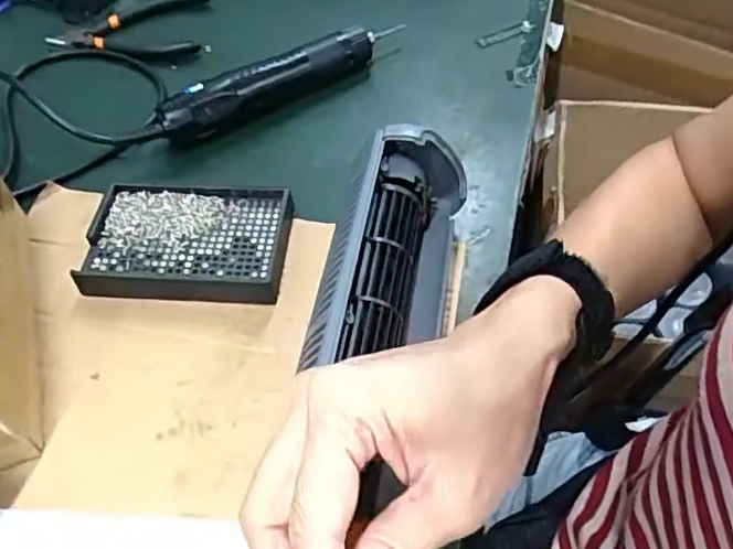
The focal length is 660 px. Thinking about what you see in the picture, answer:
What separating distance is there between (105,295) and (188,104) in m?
0.17

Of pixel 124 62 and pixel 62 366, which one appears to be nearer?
pixel 62 366

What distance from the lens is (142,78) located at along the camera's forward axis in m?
0.60

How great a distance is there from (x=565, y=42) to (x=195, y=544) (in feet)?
3.00

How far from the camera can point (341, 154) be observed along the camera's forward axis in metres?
0.53

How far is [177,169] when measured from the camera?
1.732 feet

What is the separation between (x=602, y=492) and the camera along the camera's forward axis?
16.75 inches

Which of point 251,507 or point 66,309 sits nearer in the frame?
point 251,507

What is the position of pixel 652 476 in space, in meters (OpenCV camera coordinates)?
(0.135, 0.096, 0.314)

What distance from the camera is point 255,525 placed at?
22.1 cm

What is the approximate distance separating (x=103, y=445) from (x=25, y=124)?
0.28 metres

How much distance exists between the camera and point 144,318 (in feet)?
1.46

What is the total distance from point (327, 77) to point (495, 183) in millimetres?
180

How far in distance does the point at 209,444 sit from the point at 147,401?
52 millimetres

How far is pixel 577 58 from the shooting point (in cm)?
102.5

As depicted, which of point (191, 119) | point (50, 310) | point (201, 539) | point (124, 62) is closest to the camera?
point (201, 539)

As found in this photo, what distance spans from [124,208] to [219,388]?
0.520 feet

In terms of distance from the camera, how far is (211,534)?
1.166 ft

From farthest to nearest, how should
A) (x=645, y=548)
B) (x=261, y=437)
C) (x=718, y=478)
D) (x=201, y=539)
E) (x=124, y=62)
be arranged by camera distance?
(x=124, y=62), (x=261, y=437), (x=201, y=539), (x=645, y=548), (x=718, y=478)

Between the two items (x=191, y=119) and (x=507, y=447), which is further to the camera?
(x=191, y=119)

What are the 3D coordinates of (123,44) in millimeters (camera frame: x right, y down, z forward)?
(-228, -216, 623)

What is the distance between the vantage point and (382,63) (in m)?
0.60

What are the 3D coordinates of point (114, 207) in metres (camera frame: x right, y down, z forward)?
(-0.182, -0.048, 0.478)
